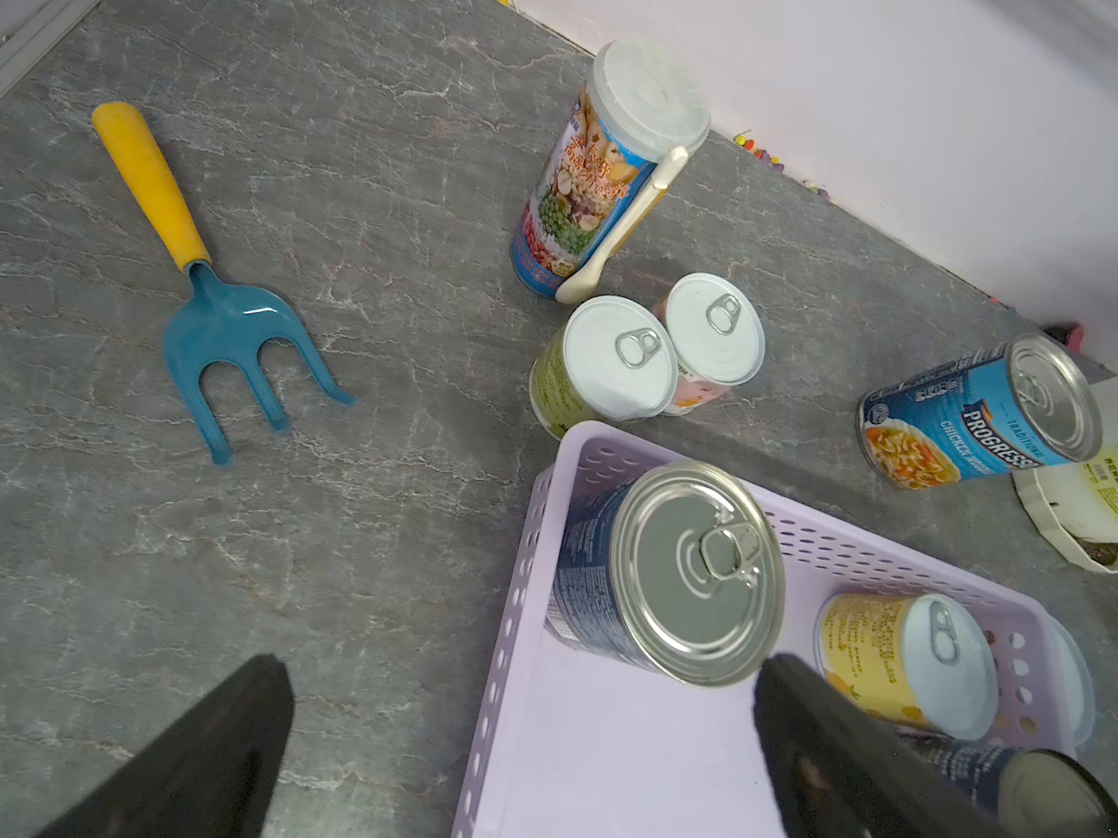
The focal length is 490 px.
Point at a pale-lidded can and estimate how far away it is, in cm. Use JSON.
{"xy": [665, 598], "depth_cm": 19.6}
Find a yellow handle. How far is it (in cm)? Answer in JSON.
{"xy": [123, 129], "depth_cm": 27.8}
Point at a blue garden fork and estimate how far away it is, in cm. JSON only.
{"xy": [229, 320], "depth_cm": 27.8}
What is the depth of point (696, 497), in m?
0.213
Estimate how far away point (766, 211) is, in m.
0.464
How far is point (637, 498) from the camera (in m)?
0.204
